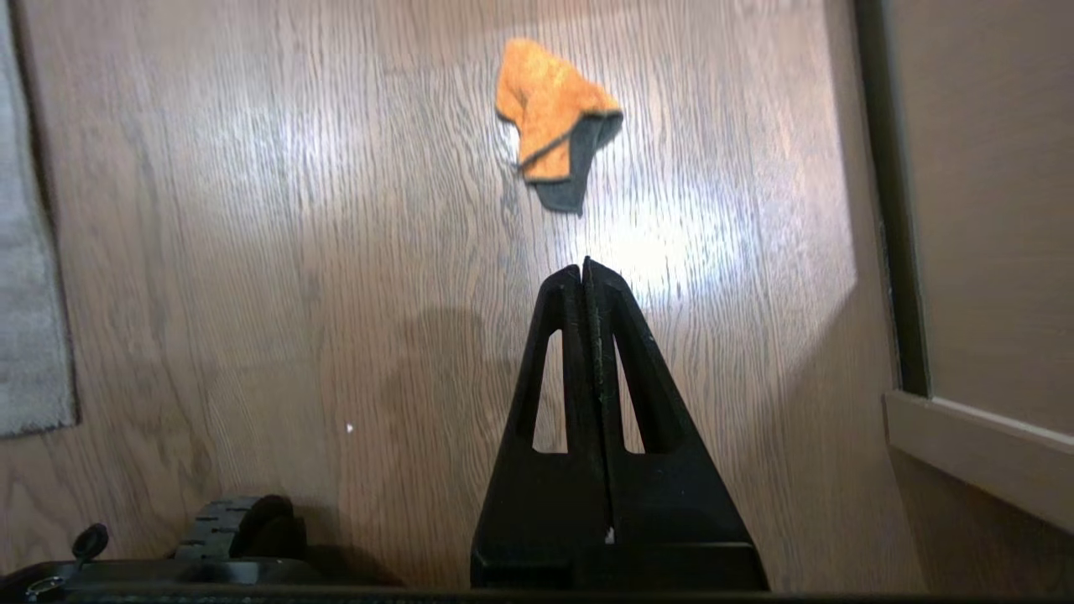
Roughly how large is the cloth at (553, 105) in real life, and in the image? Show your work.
Physical size ~ 11.7 cm
Endpoints: (522, 174), (572, 66)
Size in the image = sqrt((572 - 522)**2 + (174 - 66)**2) = 119 px
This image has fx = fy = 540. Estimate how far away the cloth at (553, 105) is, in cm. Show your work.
Depth = focal length * physical size / size in the image = 540 * 11.7 / 119 = 53.1 cm
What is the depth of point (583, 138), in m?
0.57
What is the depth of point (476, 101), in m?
0.59
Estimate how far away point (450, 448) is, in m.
0.60
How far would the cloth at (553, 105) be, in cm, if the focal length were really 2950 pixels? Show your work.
Depth = focal length * physical size / size in the image = 2950 * 11.7 / 119 = 290.0 cm
